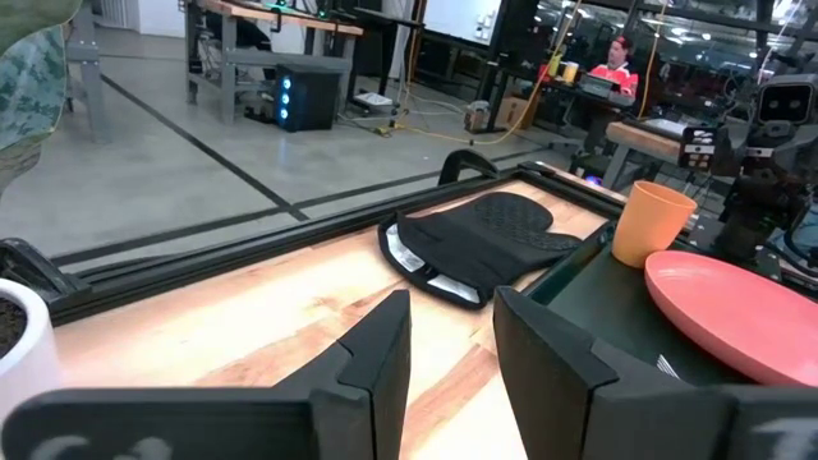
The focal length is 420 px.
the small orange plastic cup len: 4.8 inches
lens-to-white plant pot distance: 7.2 inches
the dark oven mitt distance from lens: 17.8 inches
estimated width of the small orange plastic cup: 2.8 inches
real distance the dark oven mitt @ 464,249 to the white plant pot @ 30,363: 14.0 inches
